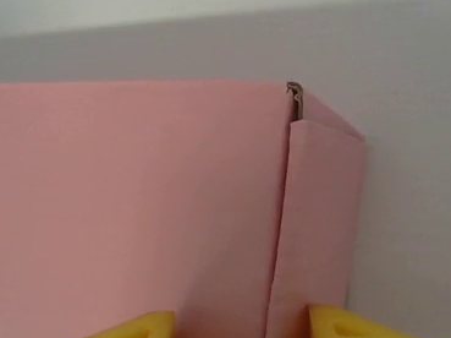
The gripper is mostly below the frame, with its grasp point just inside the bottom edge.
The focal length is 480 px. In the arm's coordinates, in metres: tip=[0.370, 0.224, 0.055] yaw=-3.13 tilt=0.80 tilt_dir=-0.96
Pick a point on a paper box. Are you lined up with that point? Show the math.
Paper box: at (72, 208)
Where the gripper would land if it went straight down: (242, 334)
Error right in the image ≈ -0.039 m
Error up in the image ≈ 0.025 m
Image right, in the arm's axes = (cos(yaw), sin(yaw)) = (cos(-3.13), sin(-3.13)) = (-1.000, -0.012)
Image up, in the arm's axes = (-sin(yaw), cos(yaw)) = (0.012, -1.000)
Move = error right × image right + error up × image up = -0.039 × (-1.000, -0.012) + 0.025 × (0.012, -1.000) = (0.039, -0.025) m
Target = tip + move = (0.370, 0.224) + (0.039, -0.025) = (0.409, 0.199) m
Distance to move = √(0.039² + (-0.025)²) = 0.046 m
Lined up (within 0.02 m)? 0.046 ≥ 0.02, so no
